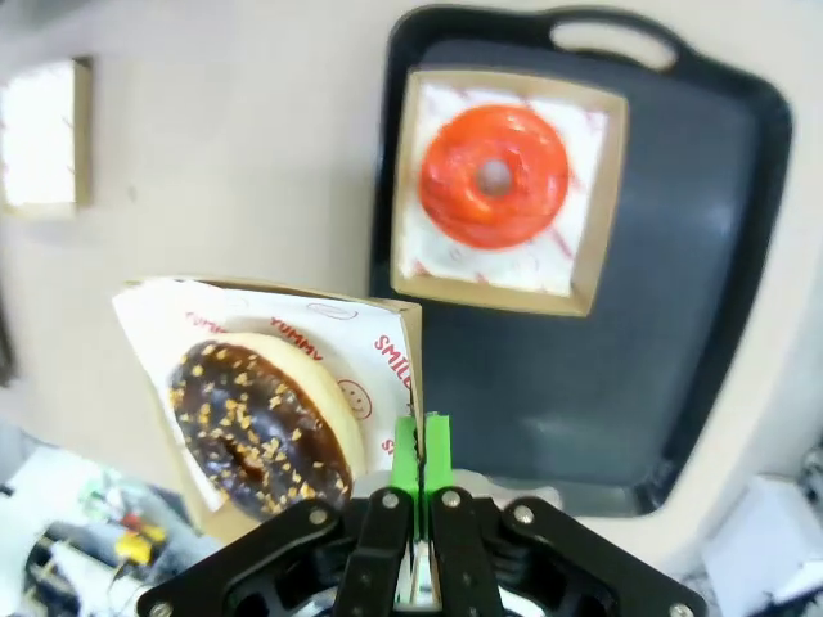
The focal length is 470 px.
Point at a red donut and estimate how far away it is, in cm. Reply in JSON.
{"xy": [495, 175], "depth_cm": 26.6}
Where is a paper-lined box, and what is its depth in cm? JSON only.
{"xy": [387, 337], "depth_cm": 14.3}
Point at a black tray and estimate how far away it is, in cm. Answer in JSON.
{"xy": [720, 257], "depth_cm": 29.9}
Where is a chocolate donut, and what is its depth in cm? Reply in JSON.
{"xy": [259, 426], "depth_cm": 14.7}
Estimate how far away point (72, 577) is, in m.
0.855
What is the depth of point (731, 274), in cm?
30.0
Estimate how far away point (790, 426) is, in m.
1.302
